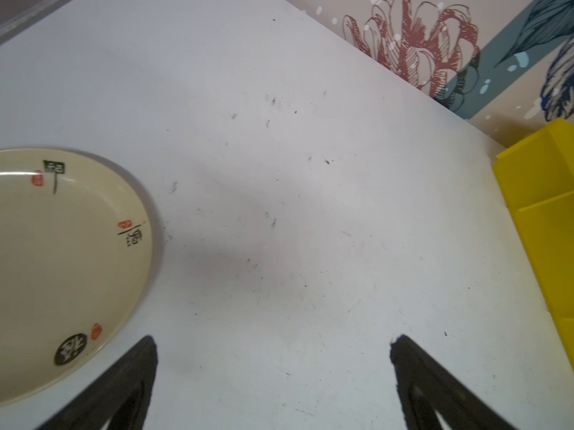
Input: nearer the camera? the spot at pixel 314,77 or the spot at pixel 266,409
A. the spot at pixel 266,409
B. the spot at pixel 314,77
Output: A.
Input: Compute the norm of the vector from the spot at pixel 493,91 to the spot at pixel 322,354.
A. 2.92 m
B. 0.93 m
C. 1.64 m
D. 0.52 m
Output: D.
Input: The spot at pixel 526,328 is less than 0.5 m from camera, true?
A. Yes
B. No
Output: A.
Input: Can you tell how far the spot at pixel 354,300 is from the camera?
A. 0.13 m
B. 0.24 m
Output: B.
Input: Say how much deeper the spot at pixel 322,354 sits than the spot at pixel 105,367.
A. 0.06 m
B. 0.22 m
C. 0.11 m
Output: A.
